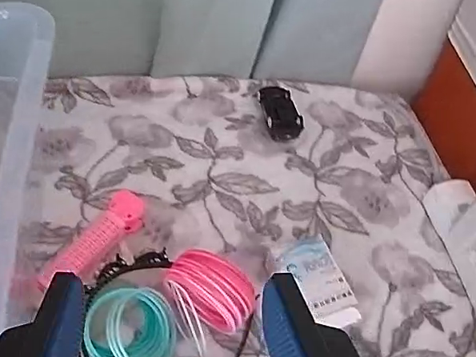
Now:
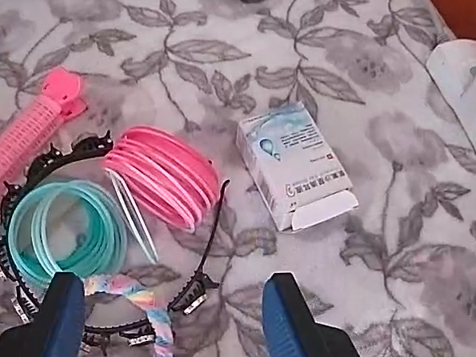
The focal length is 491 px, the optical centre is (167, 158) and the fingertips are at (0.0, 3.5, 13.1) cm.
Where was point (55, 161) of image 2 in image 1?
[120, 269]
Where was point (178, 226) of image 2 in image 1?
[219, 329]
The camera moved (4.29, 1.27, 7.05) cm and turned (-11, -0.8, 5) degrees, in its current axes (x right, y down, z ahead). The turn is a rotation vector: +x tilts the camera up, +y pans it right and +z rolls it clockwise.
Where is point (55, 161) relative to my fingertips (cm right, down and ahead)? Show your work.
Same point in image 1: (120, 269)
Lens distortion: small
Corrected for the turn = (120, 269) rotated by (11, 0.8, -5) degrees = (134, 176)
Disparity in x = 134 - 55 = 79 px
Pixels from centre = 134 - 167 = -33 px
Depth = (focal length × move right - pixels from centre × move ahead) / disparity = (491 × 4.29 - (-33) × 7.05) / 79 = (2106.39 - (-232.65)) / 79 = 2339.04 / 79 = 29.6 cm
Right of the camera ≈ -6.9 cm
Down from the camera ≈ 0.1 cm
Offset = (right, down, depth) - fingertips = (-6.9, 0.1, 29.6) - (0.0, 3.5, 13.1) = (-6.9, -3.4, 16.5) cm
Between the fingers? no
